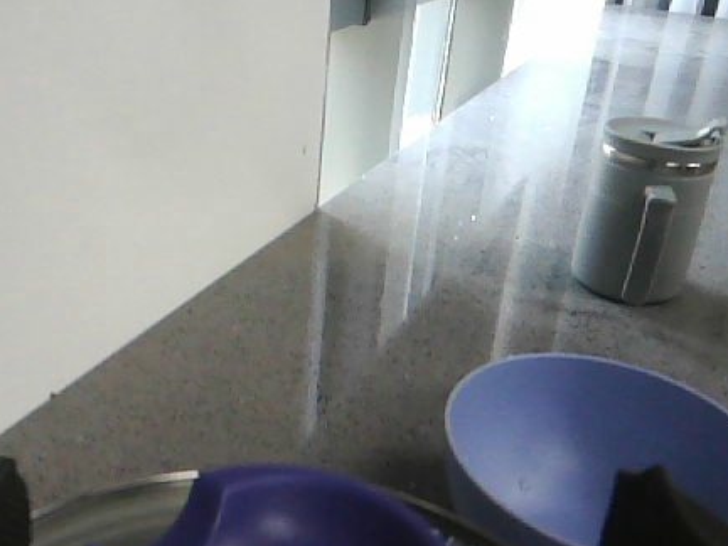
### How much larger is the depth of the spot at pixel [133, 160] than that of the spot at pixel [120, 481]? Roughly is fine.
7 cm

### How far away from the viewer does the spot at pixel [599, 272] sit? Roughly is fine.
65 cm

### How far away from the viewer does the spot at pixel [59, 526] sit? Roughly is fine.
18 cm

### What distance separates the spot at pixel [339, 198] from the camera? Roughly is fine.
79 cm

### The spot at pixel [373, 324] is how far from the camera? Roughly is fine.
58 cm

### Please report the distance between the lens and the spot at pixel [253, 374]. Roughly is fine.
51 cm

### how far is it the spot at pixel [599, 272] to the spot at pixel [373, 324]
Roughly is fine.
19 cm

